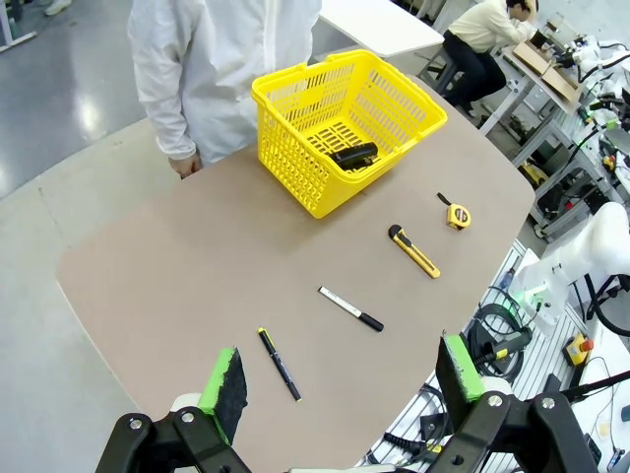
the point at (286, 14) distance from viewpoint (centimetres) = 64.8
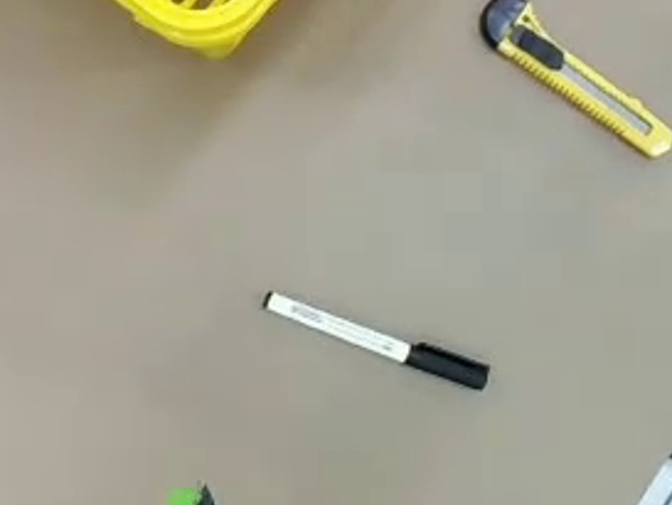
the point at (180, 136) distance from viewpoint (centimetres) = 51.3
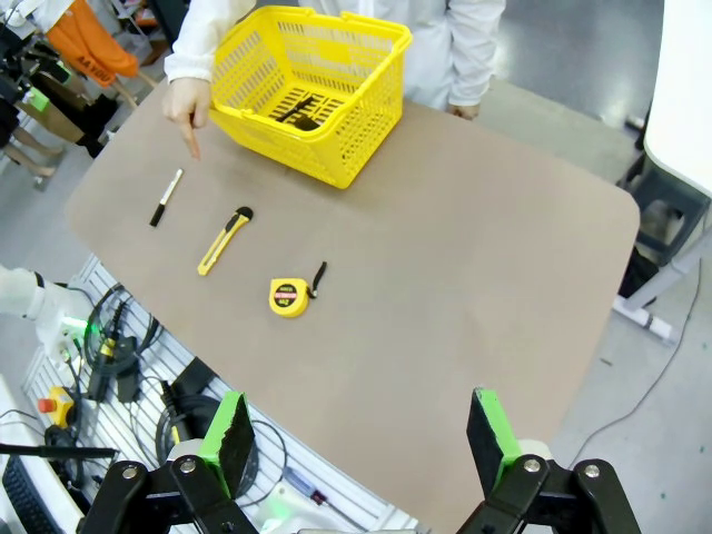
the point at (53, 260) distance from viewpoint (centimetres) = 212.4
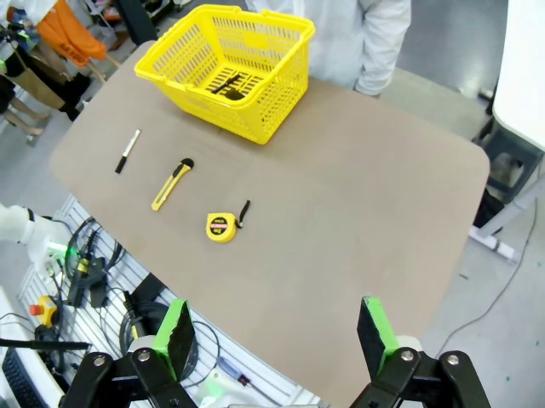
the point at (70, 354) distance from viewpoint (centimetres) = 74.9
